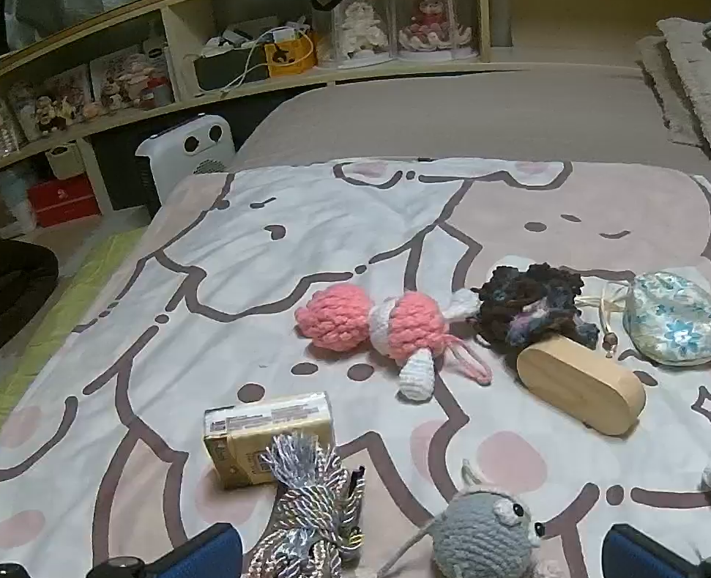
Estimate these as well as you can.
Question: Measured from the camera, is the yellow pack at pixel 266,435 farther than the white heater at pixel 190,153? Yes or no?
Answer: No.

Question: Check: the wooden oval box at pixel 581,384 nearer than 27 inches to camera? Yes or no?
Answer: Yes.

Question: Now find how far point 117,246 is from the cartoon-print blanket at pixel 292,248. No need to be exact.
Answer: About 20 inches.

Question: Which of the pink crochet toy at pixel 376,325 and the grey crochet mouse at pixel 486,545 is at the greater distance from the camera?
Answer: The pink crochet toy.

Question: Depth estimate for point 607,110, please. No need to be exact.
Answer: About 35 inches.

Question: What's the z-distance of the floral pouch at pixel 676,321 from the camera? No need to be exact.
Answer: About 14 inches.

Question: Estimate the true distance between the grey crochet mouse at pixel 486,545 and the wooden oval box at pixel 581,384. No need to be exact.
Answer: About 6 inches.

